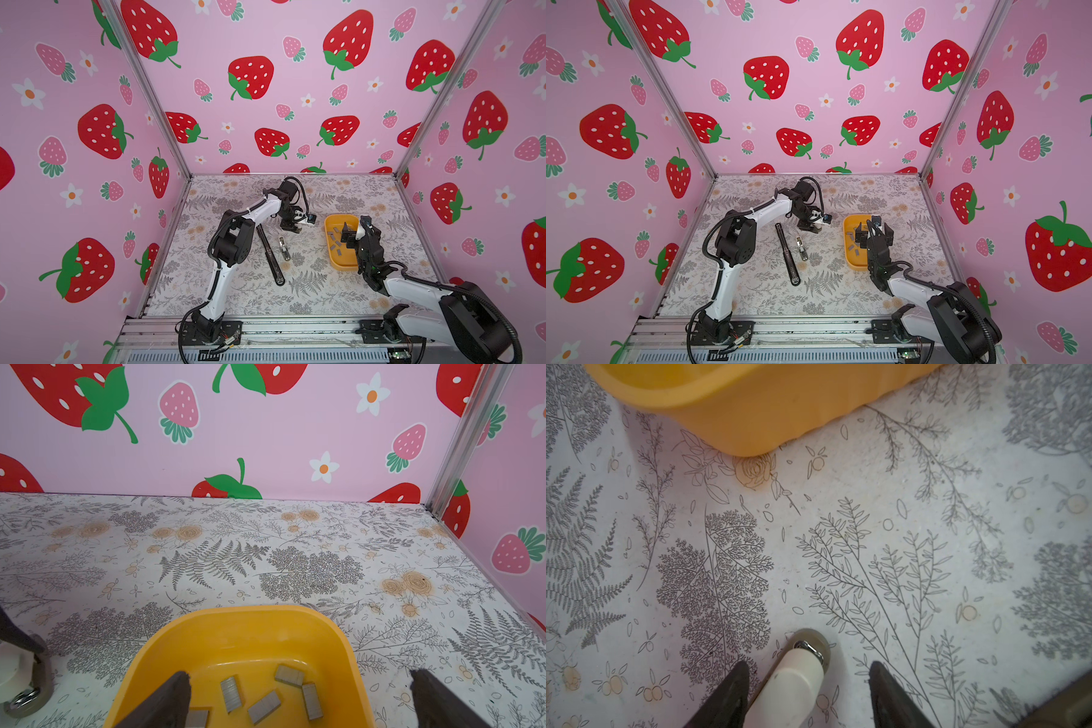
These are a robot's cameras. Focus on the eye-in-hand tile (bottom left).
Q: Project the fingertip-to-yellow tray seen at (260, 611) vector onto the approach axis: how long is it?
[A] 104 mm
[B] 150 mm
[C] 49 mm
[D] 72 mm
A: A
Q: How far must I translate sideways so my jaws align with the yellow tray seen at (260, 611)?
[A] 34 mm to the left
[B] 34 mm to the right
A: A
